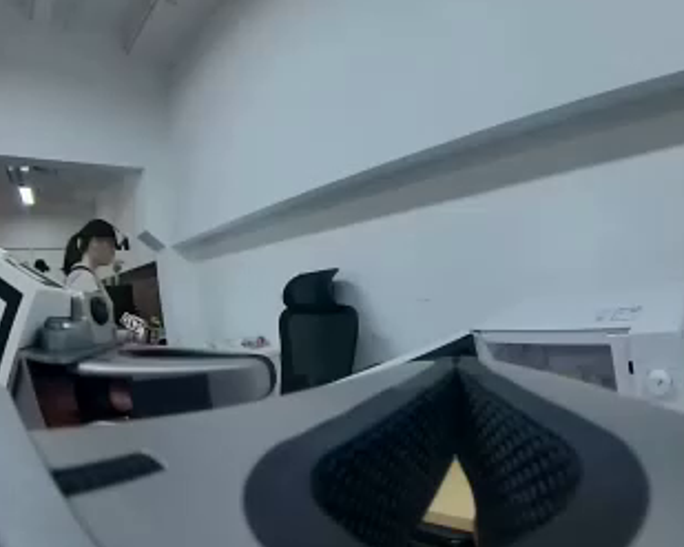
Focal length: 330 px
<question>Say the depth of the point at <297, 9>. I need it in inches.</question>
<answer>It's 57.5 inches away.</answer>
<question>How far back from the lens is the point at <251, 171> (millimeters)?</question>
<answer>Around 1799 millimeters.</answer>
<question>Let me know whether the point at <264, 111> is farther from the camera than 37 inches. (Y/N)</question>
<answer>Y</answer>
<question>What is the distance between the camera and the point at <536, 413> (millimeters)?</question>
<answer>The point at <536, 413> sits about 72 millimeters away.</answer>
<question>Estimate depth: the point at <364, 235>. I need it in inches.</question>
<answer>Close to 57.2 inches.</answer>
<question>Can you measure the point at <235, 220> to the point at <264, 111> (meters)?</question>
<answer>It's about 0.643 meters.</answer>
